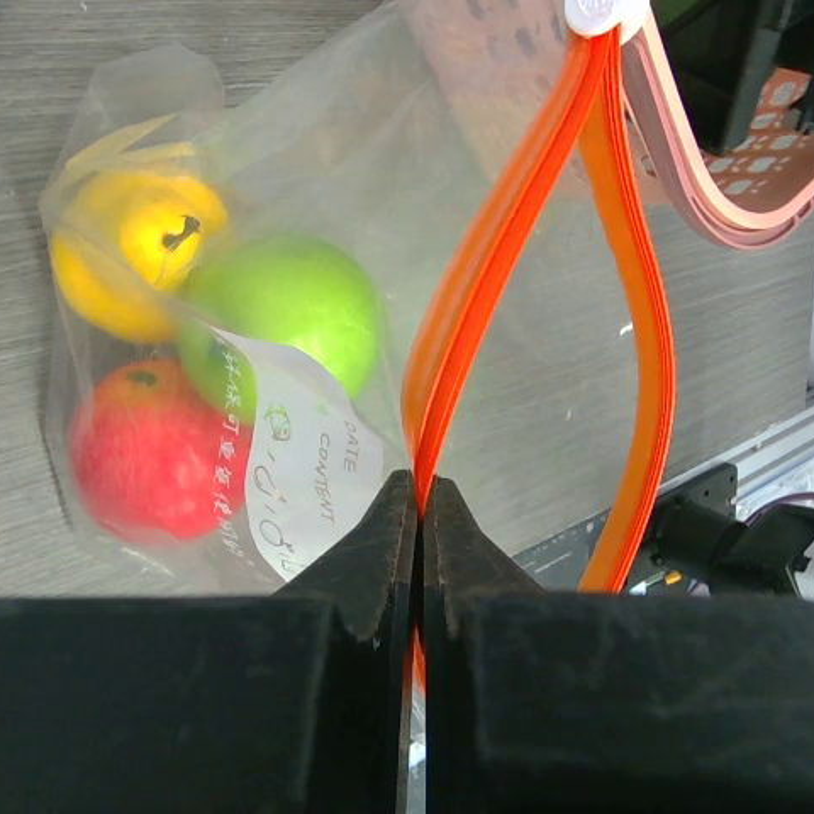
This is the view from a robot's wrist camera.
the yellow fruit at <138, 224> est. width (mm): 60
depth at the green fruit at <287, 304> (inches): 10.9
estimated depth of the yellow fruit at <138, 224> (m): 0.277
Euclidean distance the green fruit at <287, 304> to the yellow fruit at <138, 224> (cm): 7.1
